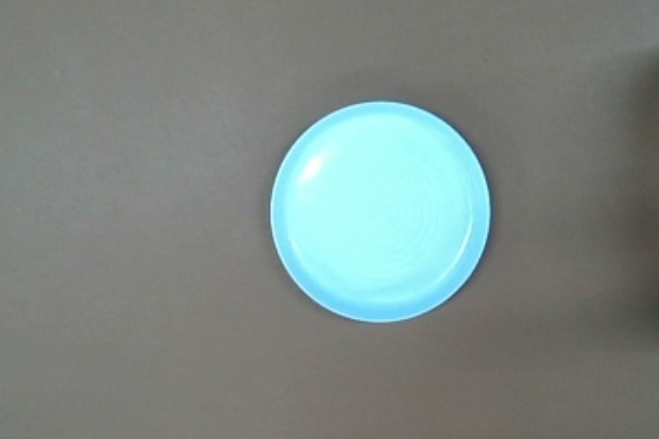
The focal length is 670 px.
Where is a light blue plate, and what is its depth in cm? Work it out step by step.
Location: (378, 205)
Edge pixels: (271, 212), (489, 212)
Apparent span = 489 − 271 = 218 px
Real span ≈ 18.7 cm
Distance = focal length × real span ÷ apparent span = 670 × 18.7 ÷ 218 = 57.5 cm
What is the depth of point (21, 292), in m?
0.620
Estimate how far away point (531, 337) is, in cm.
59.8
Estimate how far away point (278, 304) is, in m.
0.607
